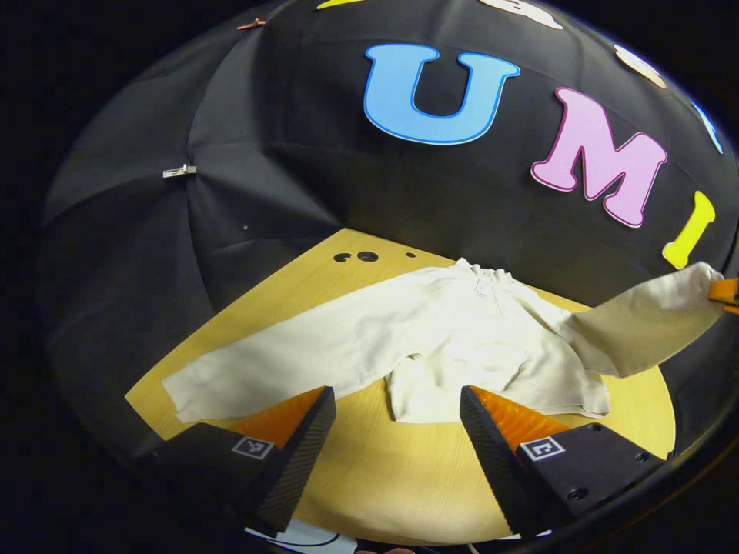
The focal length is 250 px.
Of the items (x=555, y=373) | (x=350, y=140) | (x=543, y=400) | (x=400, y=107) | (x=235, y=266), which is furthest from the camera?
(x=235, y=266)

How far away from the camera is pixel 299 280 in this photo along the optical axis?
517 millimetres

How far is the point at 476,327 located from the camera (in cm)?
44.3

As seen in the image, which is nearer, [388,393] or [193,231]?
[388,393]

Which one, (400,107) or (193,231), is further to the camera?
(193,231)

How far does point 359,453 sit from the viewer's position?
0.22 meters

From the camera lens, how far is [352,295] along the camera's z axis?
19.21 inches

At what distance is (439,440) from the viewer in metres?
0.24

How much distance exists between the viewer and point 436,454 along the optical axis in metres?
0.22

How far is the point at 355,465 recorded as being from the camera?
8.03 inches

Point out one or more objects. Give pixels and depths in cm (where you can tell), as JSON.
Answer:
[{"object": "black cloth wall", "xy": [277, 200], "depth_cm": 67.0}, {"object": "wooden table", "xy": [385, 477]}, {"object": "sleeve", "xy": [647, 323]}]

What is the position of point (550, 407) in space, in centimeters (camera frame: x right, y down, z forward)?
(28.5, 24.1, 26.2)

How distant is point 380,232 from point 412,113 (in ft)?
1.27

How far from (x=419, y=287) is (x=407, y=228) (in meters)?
0.21

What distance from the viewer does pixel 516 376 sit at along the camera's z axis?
1.081ft

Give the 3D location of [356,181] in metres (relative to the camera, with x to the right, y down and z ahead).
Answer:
(-0.039, -0.285, 0.608)

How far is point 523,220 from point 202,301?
929 mm

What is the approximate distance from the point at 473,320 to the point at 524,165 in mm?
402
